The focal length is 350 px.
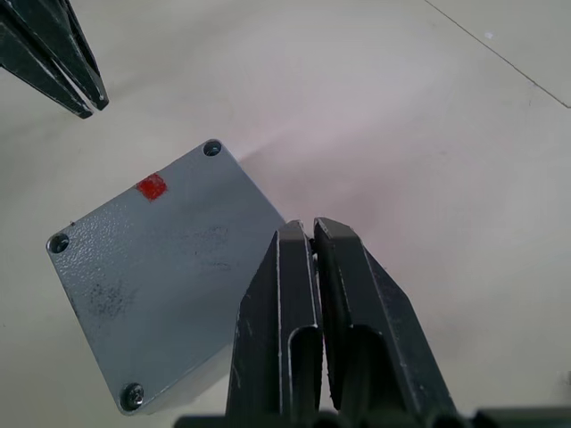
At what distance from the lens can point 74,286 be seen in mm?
121

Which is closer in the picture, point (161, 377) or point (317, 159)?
point (161, 377)

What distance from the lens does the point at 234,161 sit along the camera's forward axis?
144 mm

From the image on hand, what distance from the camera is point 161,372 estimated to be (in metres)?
0.107

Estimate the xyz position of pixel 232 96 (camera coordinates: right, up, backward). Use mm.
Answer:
(-34, 73, -221)

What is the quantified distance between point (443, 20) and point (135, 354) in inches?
10.57

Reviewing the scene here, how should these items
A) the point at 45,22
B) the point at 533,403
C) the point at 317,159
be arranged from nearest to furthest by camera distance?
1. the point at 45,22
2. the point at 533,403
3. the point at 317,159

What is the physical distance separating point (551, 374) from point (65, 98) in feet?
0.688

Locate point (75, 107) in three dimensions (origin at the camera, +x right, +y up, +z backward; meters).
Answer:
(-0.070, 0.035, -0.115)

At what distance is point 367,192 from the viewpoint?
18.4 centimetres

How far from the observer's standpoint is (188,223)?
0.130m

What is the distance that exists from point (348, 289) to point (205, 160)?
9.7cm

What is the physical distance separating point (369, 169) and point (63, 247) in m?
0.146

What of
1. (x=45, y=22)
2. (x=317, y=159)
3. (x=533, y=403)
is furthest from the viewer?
(x=317, y=159)

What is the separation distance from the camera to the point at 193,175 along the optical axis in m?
0.141

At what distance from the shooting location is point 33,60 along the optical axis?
0.102 metres

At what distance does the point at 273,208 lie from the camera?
0.131 meters

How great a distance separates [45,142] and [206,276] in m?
0.170

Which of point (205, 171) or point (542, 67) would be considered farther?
point (542, 67)

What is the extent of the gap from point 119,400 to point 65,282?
4.6 cm

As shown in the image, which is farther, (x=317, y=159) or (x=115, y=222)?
(x=317, y=159)

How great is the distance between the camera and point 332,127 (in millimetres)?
204

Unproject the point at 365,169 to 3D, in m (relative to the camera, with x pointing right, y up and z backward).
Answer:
(0.043, 0.023, -0.190)
